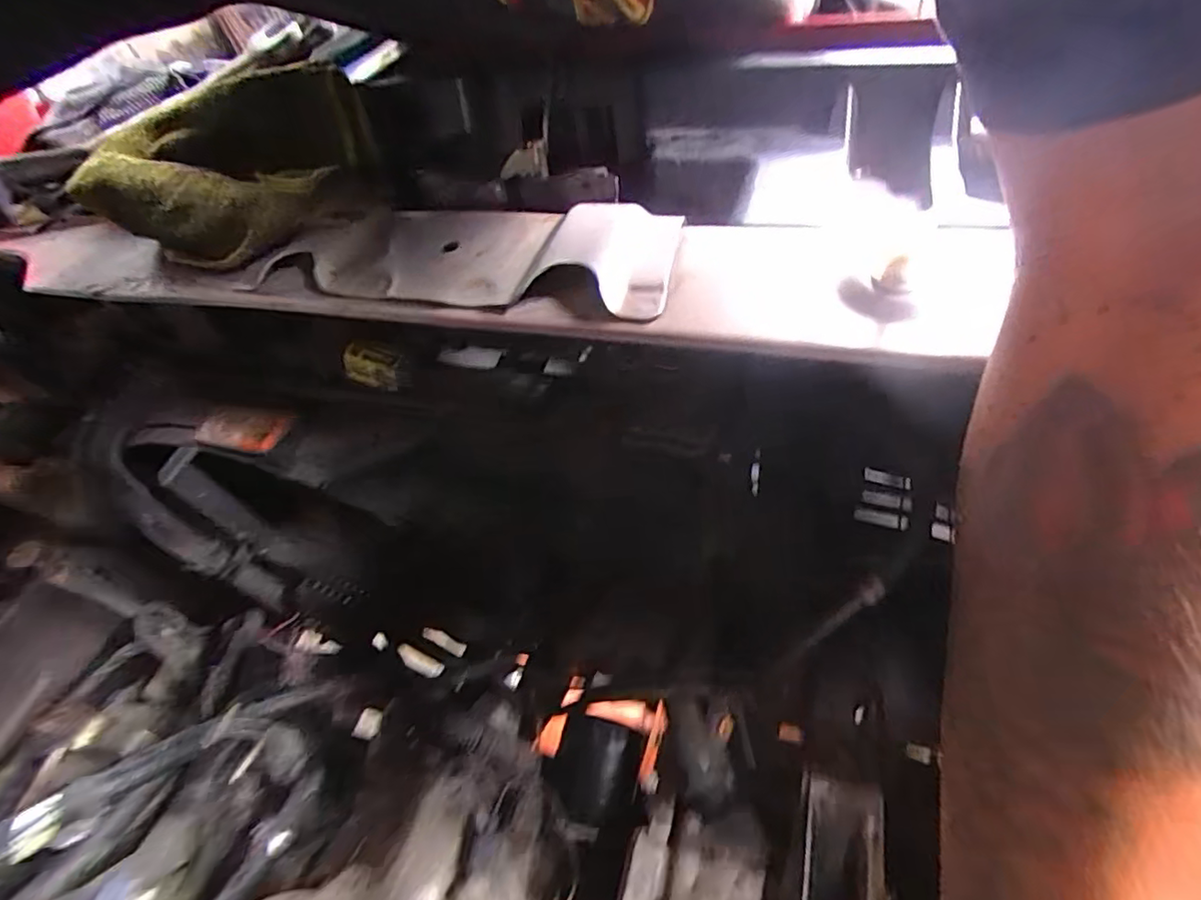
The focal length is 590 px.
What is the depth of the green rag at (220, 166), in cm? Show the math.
Edges: (82, 208), (353, 85)
True size ≈ 14.6 cm
Size in pixels = √((353 − 82)² + (208 − 85)²) = 298 px
Depth = focal length × true size / size in pixels = 590 × 14.6 / 298 = 28.9 cm
